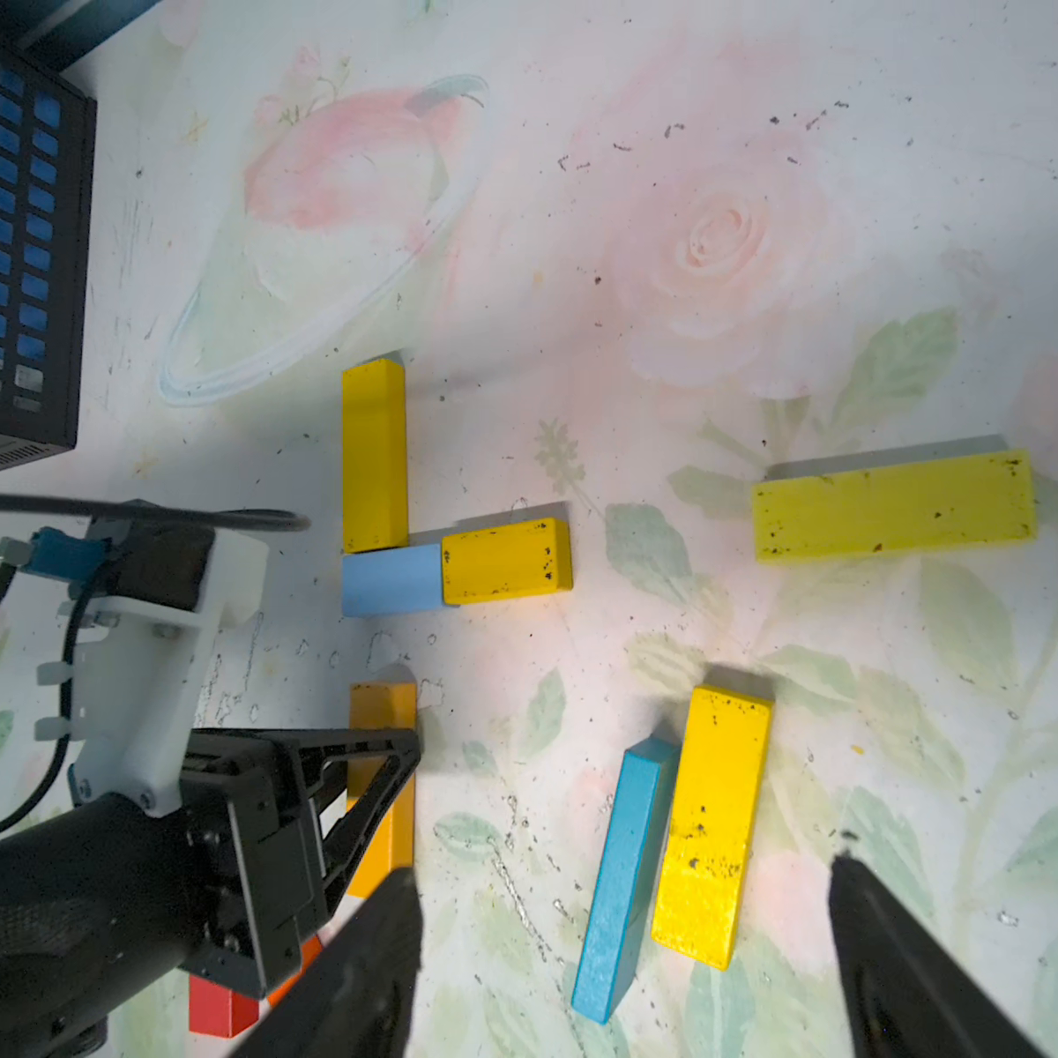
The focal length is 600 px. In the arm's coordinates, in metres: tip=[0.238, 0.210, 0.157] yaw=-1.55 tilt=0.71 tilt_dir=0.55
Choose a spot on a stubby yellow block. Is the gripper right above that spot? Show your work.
Stubby yellow block: at (728, 725)
Going straight down, the gripper lands at: (753, 741)
Gap right in the picture ≈ -0.009 m
Gap up in the picture ≈ 0.005 m
Picture right, in the arm's axes = (cos(yaw), sin(yaw)) = (cos(-1.55), sin(-1.55)) = (0.021, -1.000)
Picture up, in the arm's axes = (-sin(yaw), cos(yaw)) = (1.000, 0.021)
Move = gap right × picture right + gap up × picture up = -0.009 × (0.021, -1.000) + 0.005 × (1.000, 0.021) = (0.005, 0.009) m
Target = tip + move = (0.238, 0.210) + (0.005, 0.009) = (0.243, 0.219) m
Distance to move = √(0.005² + 0.009²) = 0.010 m
Lined up (within 0.02 m)? 0.010 < 0.02, so yes
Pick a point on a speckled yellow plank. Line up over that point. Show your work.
Speckled yellow plank: at (517, 560)
Going straight down, the gripper lands at: (753, 741)
Gap right in the picture ≈ -0.100 m
Gap up in the picture ≈ 0.065 m
Picture right, in the arm's axes = (cos(yaw), sin(yaw)) = (cos(-1.55), sin(-1.55)) = (0.021, -1.000)
Picture up, in the arm's axes = (-sin(yaw), cos(yaw)) = (1.000, 0.021)
Move = gap right × picture right + gap up × picture up = -0.100 × (0.021, -1.000) + 0.065 × (1.000, 0.021) = (0.063, 0.101) m
Target = tip + move = (0.238, 0.210) + (0.063, 0.101) = (0.301, 0.311) m
Distance to move = √(0.063² + 0.101²) = 0.119 m
Lined up already (within 0.02 m)? 0.119 ≥ 0.02, so no
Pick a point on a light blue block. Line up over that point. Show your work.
Light blue block: at (393, 582)
Going straight down, the gripper lands at: (753, 741)
Gap right in the picture ≈ -0.167 m
Gap up in the picture ≈ 0.057 m
Picture right, in the arm's axes = (cos(yaw), sin(yaw)) = (cos(-1.55), sin(-1.55)) = (0.021, -1.000)
Picture up, in the arm's axes = (-sin(yaw), cos(yaw)) = (1.000, 0.021)
Move = gap right × picture right + gap up × picture up = -0.167 × (0.021, -1.000) + 0.057 × (1.000, 0.021) = (0.053, 0.168) m
Target = tip + move = (0.238, 0.210) + (0.053, 0.168) = (0.291, 0.378) m
Distance to move = √(0.053² + 0.168²) = 0.176 m
Lined up already (within 0.02 m)? 0.176 ≥ 0.02, so no
